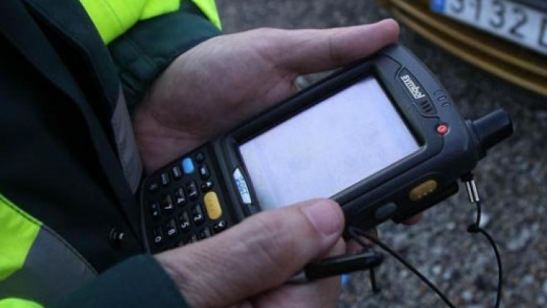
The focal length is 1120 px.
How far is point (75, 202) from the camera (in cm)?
53.1
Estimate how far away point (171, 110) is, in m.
0.643
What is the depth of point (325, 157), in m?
0.596
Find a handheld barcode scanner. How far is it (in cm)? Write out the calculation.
Pixel: (326, 155)
Edge pixels: (143, 206), (505, 114)
Apparent size = √((505 - 143)² + (206 - 114)²) = 374 px
Real size ≈ 20.0 cm
Depth = focal length · real size / apparent size = 1120 · 20.0 / 374 = 59.9 cm
